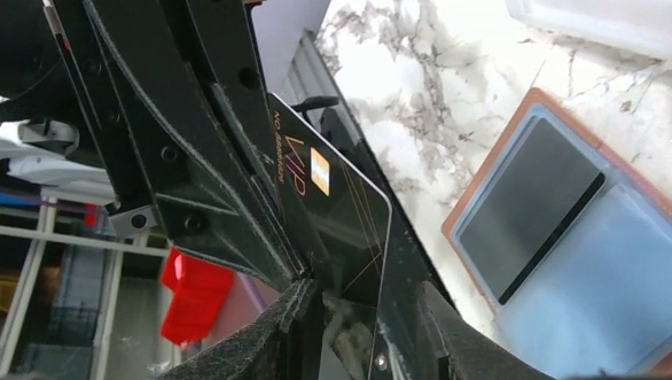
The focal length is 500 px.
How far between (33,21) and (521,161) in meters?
0.24

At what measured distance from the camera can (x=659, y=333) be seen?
0.17m

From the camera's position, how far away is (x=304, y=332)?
0.345ft

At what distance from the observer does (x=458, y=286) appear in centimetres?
29.6

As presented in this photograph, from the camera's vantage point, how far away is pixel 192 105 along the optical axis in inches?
7.01

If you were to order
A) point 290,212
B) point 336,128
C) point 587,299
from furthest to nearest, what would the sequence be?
point 336,128
point 587,299
point 290,212

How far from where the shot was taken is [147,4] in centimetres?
17.8

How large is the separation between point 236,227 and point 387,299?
0.21 meters

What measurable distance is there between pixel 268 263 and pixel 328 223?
43 mm

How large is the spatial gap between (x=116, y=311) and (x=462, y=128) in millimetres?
2415

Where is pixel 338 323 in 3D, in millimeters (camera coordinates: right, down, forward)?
(1, 41, 152)

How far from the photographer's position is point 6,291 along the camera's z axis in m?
2.38

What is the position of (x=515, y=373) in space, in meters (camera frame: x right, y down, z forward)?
(0.028, 0.028, 0.072)

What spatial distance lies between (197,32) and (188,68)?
1.4 centimetres

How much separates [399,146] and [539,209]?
17.4 centimetres

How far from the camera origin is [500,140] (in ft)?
0.91

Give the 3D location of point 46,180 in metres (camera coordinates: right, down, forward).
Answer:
(-0.273, -0.007, 0.499)

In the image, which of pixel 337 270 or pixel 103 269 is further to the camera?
pixel 103 269

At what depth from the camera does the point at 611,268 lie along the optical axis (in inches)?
7.68

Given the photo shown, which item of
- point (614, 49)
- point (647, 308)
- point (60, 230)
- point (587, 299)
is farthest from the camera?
point (60, 230)

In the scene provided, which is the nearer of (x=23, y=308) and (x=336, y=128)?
(x=336, y=128)

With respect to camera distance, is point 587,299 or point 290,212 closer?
point 290,212

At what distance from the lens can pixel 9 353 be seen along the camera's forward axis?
7.138 ft
